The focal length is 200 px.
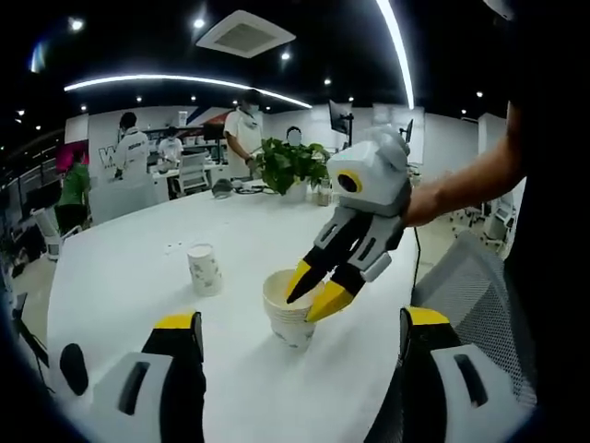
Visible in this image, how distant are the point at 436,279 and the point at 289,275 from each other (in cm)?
29.9

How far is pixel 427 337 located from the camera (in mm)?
63

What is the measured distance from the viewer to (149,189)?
2.834 feet

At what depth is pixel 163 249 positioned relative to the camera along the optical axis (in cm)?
47.0

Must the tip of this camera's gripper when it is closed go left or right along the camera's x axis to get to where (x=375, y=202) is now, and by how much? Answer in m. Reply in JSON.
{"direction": "right", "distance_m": 0.076}

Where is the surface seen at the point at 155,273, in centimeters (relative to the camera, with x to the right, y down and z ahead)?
(-34.9, 12.7, 36.5)

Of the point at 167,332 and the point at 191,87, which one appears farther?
the point at 191,87

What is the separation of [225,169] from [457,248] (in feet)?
11.18

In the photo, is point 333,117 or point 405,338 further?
point 333,117

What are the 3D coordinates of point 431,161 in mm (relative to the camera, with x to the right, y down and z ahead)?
(3751, -1670, 4418)

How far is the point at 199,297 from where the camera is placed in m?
0.32

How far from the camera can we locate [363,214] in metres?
0.21

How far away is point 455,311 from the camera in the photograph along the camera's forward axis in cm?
23.1

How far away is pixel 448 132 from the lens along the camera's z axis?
389.3 centimetres

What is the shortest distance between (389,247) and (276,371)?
0.697 ft

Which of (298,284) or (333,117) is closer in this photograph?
(298,284)

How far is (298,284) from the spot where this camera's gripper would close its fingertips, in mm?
81

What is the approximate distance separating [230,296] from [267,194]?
2.672 feet

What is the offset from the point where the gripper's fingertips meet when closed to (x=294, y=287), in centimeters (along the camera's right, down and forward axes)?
(-0.3, 2.1, 7.9)

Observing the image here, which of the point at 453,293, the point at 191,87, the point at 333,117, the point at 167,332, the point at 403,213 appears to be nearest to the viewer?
the point at 167,332

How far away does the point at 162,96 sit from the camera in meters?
3.29

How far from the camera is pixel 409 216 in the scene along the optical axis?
0.20 metres

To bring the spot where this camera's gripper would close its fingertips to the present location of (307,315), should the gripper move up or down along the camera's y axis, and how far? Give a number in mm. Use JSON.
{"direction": "down", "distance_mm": 46}

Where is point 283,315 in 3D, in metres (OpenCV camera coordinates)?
(-0.017, 0.100, 0.190)

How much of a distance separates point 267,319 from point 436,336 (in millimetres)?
282

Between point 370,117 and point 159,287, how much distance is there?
6.31 m

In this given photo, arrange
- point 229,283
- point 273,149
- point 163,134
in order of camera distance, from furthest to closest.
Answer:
point 163,134 → point 273,149 → point 229,283
